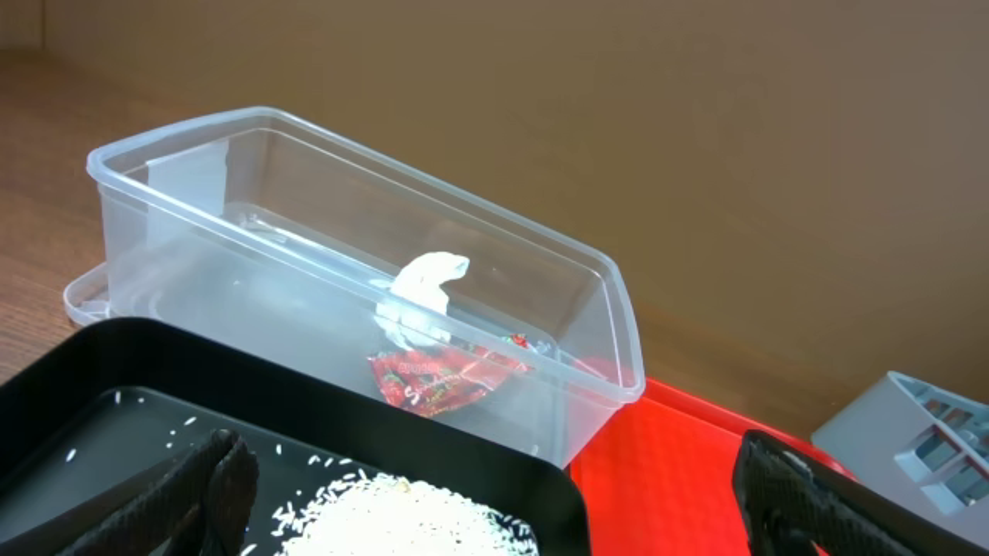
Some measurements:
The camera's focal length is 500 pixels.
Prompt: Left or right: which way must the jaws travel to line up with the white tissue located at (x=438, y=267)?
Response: left

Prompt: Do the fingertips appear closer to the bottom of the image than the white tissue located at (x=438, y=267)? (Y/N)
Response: Y

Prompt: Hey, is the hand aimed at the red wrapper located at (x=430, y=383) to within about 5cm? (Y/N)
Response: N

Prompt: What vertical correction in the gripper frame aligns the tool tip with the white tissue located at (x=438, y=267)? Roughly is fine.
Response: down: 0.09m

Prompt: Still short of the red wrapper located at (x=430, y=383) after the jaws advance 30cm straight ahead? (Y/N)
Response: N

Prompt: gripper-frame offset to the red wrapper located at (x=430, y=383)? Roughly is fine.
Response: left: 0.04m, down: 0.10m, forward: 0.15m

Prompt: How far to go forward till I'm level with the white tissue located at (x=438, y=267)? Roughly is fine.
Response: about 0.27m

